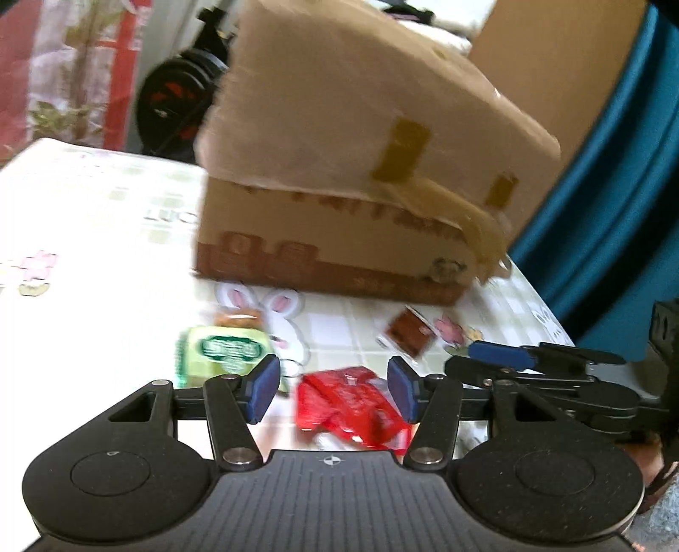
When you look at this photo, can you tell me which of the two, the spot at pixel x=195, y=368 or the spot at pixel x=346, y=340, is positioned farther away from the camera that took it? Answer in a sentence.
That would be the spot at pixel x=346, y=340.

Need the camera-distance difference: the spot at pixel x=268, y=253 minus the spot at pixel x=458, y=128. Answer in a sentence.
The spot at pixel x=268, y=253 sits 51 mm further back.

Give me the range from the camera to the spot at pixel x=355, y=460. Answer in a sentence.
That's 61 mm.

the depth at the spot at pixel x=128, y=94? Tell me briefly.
720 mm or so.

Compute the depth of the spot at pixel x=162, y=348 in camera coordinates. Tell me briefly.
191 mm.

